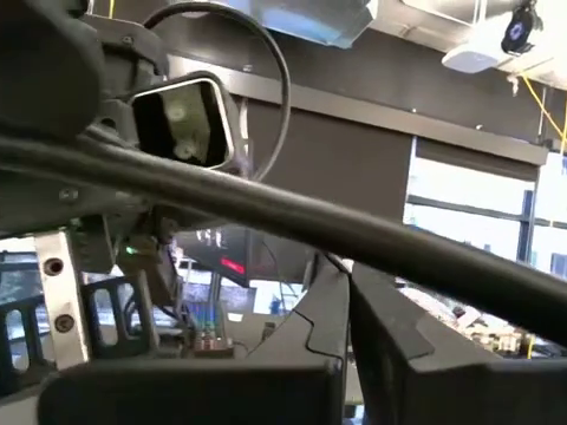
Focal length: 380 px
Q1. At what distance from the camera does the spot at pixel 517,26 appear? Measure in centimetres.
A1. 288.3 centimetres

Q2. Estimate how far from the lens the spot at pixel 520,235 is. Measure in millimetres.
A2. 3676 millimetres

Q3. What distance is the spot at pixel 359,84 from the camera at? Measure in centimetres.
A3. 334.2 centimetres

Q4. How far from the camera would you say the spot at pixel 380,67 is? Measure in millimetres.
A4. 3371 millimetres

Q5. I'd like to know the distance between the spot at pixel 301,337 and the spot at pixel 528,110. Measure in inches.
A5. 173.3 inches

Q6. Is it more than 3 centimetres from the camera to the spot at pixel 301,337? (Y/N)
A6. Y

